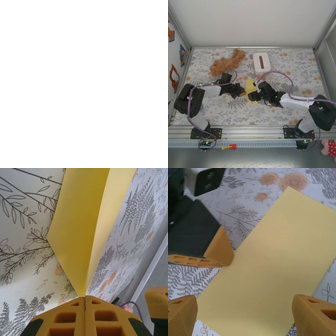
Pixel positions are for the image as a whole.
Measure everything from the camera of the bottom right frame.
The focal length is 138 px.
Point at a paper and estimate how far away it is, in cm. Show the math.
Position in the image: (282, 259)
Endpoints: (239, 246), (311, 294)
Size in pixels = √((311 - 239)² + (294 - 246)²) = 87 px
Physical size ≈ 11.2 cm
Distance = focal length × physical size / size in pixels = 138 × 11.2 / 87 = 17.8 cm
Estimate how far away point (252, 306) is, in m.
0.170
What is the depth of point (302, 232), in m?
0.184
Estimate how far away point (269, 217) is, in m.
0.205
